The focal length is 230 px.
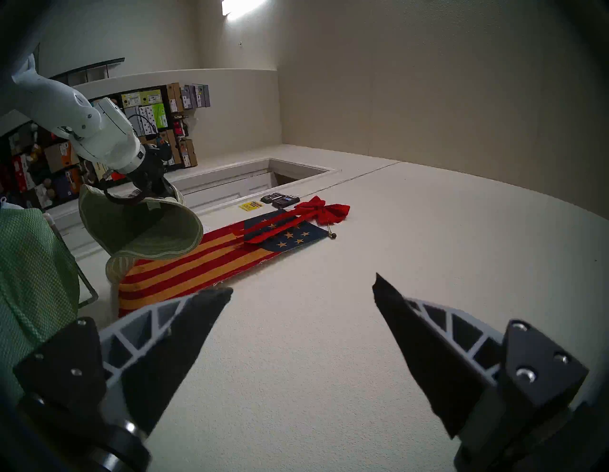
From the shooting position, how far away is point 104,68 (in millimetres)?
2872

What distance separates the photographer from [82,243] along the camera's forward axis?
1.35 metres

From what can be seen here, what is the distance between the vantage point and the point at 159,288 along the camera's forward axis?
65.5 cm

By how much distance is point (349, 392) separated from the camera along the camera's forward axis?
1.285 feet

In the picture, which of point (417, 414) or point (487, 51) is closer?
point (417, 414)

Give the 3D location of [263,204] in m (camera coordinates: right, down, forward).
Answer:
(-0.199, -0.136, 1.210)

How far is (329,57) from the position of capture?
205.0 cm

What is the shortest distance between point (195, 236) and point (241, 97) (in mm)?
2468

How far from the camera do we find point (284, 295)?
0.62 metres

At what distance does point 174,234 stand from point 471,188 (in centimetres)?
158.1

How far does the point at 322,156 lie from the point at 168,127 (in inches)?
55.62

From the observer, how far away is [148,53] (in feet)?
10.78

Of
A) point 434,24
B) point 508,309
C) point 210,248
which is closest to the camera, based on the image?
point 508,309

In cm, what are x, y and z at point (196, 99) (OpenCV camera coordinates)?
(-94.0, -117.5, 193.5)

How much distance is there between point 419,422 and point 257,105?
299.8cm

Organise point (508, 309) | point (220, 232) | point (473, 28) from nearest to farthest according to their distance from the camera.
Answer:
point (508, 309) → point (220, 232) → point (473, 28)

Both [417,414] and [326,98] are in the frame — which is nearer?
[417,414]

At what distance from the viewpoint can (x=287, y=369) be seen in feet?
1.45

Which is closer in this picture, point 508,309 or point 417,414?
point 417,414

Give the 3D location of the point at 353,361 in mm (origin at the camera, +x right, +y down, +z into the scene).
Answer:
(107, 266, 446)

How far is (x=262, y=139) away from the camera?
2796 mm

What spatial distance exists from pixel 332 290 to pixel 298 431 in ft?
1.15

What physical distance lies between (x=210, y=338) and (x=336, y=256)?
1.475ft
